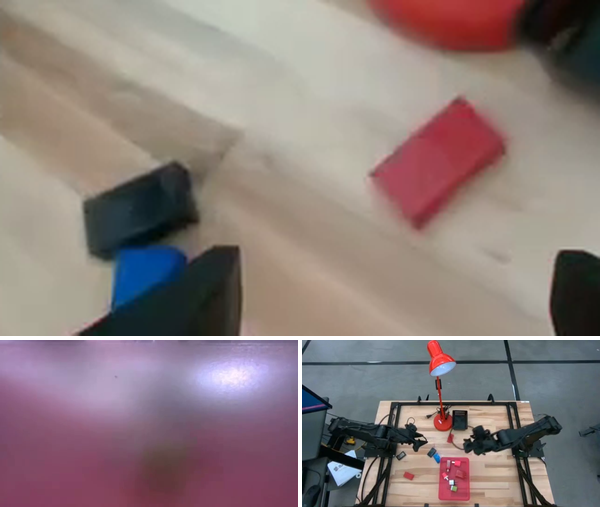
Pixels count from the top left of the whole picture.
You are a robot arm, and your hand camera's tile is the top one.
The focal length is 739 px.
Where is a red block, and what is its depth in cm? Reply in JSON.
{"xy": [437, 162], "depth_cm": 35.7}
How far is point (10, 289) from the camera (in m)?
0.42
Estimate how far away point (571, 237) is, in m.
0.34
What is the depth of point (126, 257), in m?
0.39
